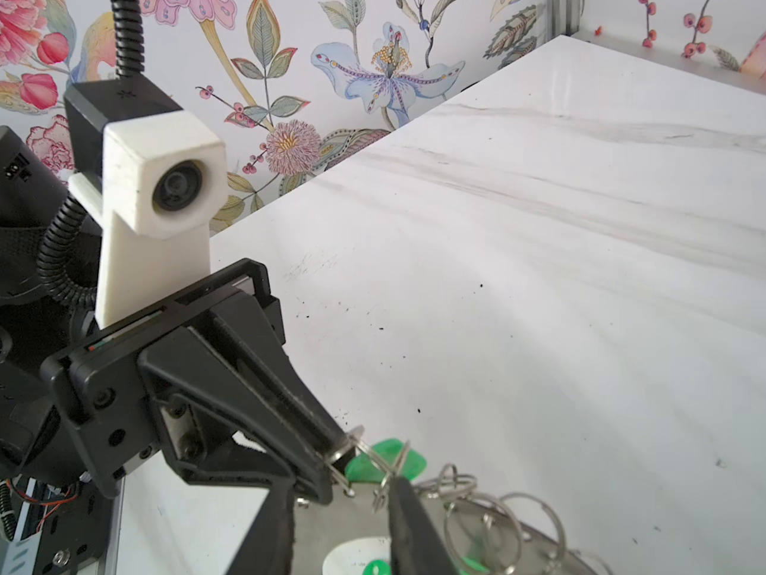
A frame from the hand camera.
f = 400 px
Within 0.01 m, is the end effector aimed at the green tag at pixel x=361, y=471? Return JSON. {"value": false}
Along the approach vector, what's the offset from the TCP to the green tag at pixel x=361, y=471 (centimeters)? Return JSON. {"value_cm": 3.0}
